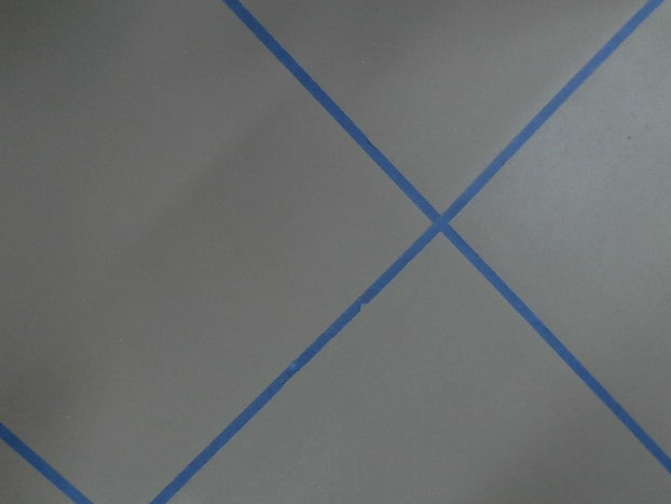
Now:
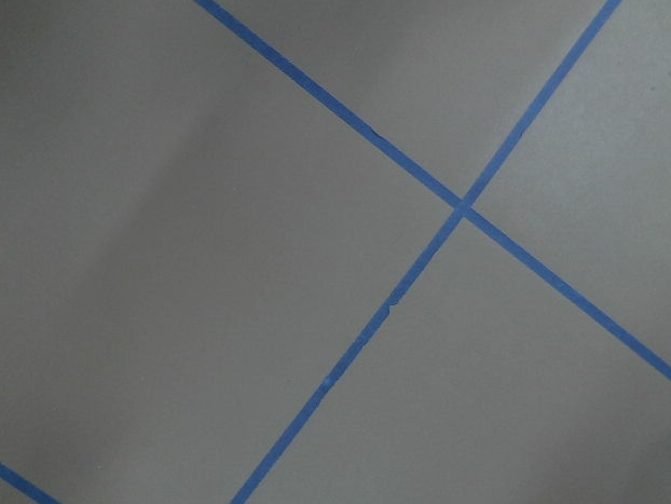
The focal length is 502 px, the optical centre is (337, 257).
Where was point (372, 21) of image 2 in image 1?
[381, 38]
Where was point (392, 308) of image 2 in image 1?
[362, 306]
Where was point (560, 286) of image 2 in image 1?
[520, 307]
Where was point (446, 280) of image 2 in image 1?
[416, 287]
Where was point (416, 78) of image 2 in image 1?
[414, 97]
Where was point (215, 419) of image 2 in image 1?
[184, 387]
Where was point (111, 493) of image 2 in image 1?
[77, 443]
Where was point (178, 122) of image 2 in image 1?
[188, 106]
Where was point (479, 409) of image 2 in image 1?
[430, 410]
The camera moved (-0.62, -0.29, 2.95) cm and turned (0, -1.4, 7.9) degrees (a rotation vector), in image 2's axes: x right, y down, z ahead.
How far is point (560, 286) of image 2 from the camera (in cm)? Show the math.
In image 1: (520, 307)
Lens distortion: small
Without the rotation = (520, 307) rotated by (0, 1.4, -7.9) degrees = (539, 281)
Disparity in x = 539 - 560 = -21 px
Pixels from centre = 539 - 337 = 202 px
Depth = (focal length * move right - pixels from centre * move ahead) / disparity = (502 * (-0.62) - 202 * 2.95) / (-21) = (-311.24 - 595.9) / (-21) = -907.14 / (-21) = 43.2 cm
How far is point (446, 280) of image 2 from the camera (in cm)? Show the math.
In image 1: (416, 287)
Lens distortion: small
Without the rotation = (416, 287) rotated by (0, 1.4, -7.9) degrees = (432, 275)
Disparity in x = 432 - 446 = -14 px
Pixels from centre = 432 - 337 = 95 px
Depth = (focal length * move right - pixels from centre * move ahead) / disparity = (502 * (-0.62) - 95 * 2.95) / (-14) = (-311.24 - 280.25) / (-14) = -591.49 / (-14) = 42.2 cm
